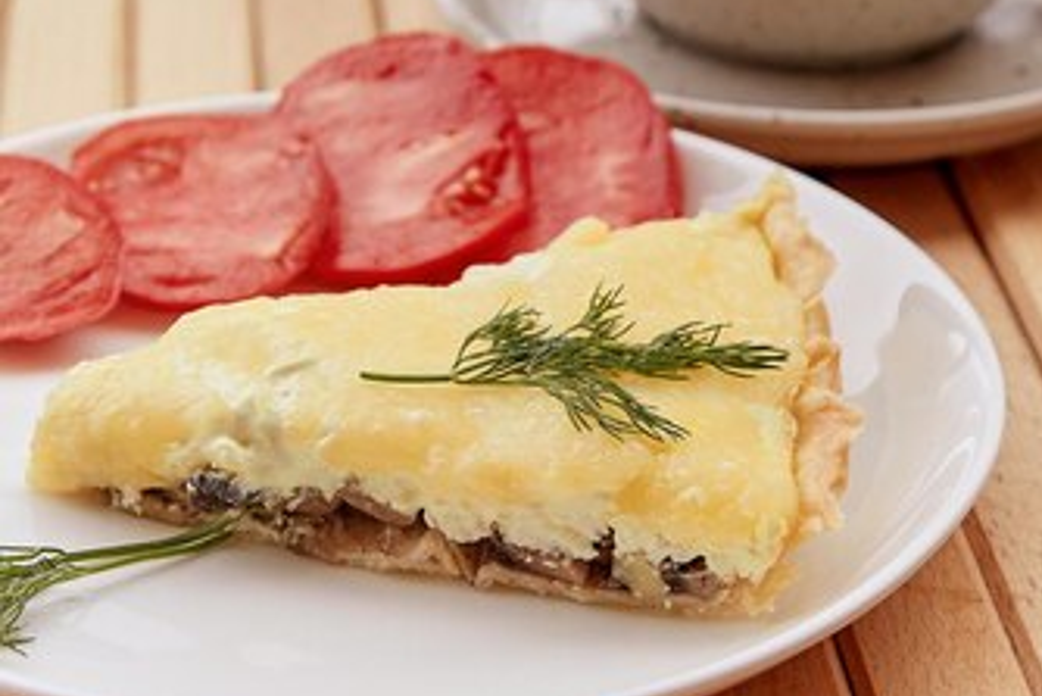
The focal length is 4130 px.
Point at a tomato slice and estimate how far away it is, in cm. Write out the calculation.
Pixel: (210, 204)
Endpoints: (82, 182), (329, 226)
Size in the image = √((329 - 82)² + (226 - 182)²) = 251 px
Real size ≈ 4.5 cm
Distance from the camera = focal length × real size / size in the image = 4130 × 4.5 / 251 = 74.0 cm
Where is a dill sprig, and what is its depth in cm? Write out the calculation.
Pixel: (594, 363)
Endpoints: (363, 372), (781, 363)
Size in the image = √((781 - 363)² + (372 - 363)²) = 418 px
Real size ≈ 6.7 cm
Distance from the camera = focal length × real size / size in the image = 4130 × 6.7 / 418 = 66.2 cm
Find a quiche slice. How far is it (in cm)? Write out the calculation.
Pixel: (491, 441)
Endpoints: (35, 441), (853, 410)
Size in the image = √((853 - 35)² + (441 - 410)²) = 819 px
Real size ≈ 13.0 cm
Distance from the camera = focal length × real size / size in the image = 4130 × 13.0 / 819 = 65.6 cm
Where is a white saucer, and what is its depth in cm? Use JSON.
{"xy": [831, 117], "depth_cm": 78.6}
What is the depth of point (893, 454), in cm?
68.7
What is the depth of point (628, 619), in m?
0.648
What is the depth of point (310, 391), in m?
0.658
